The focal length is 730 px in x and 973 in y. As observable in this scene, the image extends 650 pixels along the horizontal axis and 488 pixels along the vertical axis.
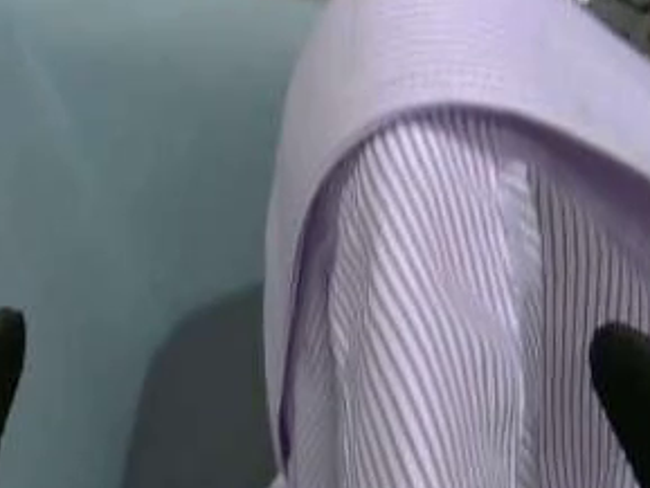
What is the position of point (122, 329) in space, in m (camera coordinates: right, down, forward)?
(-0.236, 0.074, 0.822)

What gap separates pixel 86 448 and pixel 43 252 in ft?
0.521

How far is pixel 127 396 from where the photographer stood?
0.818 meters

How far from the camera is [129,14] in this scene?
28.52 inches

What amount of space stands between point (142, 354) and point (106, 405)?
8.2 cm

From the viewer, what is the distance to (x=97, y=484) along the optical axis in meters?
0.738

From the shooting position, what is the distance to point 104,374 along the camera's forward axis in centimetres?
78.0

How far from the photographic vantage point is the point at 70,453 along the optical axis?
698 mm

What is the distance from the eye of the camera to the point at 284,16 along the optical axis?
2.403 ft

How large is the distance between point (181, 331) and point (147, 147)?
18.4 centimetres

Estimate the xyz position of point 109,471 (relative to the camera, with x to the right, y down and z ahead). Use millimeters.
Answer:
(-238, 187, 767)

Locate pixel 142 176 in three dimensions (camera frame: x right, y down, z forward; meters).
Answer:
(-0.198, -0.054, 0.779)

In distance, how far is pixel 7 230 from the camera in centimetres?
65.0

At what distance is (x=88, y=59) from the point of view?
0.723 metres

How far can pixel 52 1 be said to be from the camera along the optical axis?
717 mm
